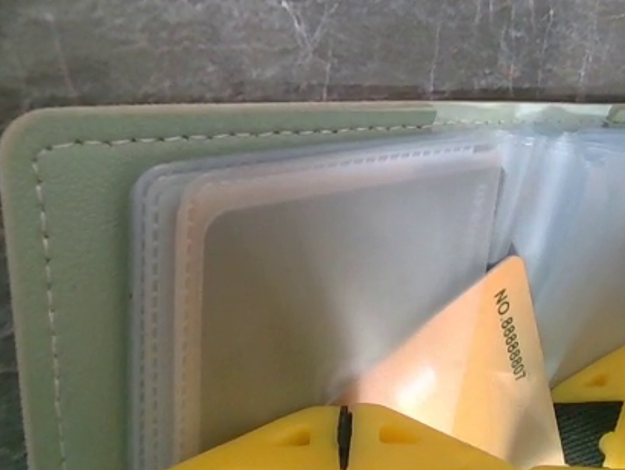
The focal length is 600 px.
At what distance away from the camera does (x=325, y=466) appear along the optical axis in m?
0.072

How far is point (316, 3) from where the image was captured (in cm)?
7.4

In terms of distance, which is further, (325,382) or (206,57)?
(325,382)

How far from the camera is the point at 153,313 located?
0.075 meters

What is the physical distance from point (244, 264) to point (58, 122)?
0.028 metres

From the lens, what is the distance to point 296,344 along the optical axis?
87mm

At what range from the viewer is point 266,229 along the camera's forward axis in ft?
0.256

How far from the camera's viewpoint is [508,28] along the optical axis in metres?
0.093

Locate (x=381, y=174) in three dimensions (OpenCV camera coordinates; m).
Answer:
(0.010, -0.009, 0.086)

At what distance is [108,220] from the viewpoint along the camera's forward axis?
6.9cm

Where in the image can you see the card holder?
(67, 304)

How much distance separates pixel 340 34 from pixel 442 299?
0.048 m

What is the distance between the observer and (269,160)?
77 millimetres

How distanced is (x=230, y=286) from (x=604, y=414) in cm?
9.8

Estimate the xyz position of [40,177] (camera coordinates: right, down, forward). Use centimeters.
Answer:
(-2.9, -0.6, 6.4)

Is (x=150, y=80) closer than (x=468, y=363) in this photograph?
Yes

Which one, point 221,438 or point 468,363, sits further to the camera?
point 468,363
